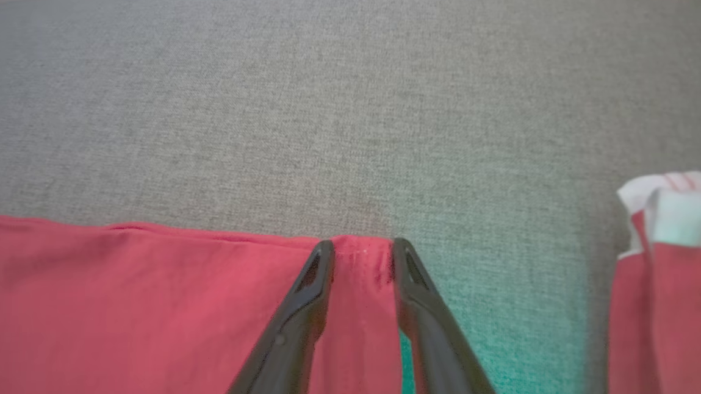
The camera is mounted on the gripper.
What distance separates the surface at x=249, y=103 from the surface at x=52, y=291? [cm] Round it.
They're about 10 centimetres apart.

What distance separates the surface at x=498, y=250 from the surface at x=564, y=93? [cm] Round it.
They're about 8 centimetres apart.

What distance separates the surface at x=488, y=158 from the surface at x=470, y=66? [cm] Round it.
They're about 5 centimetres apart.

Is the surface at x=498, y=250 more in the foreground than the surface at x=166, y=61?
yes

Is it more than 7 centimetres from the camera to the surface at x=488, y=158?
yes

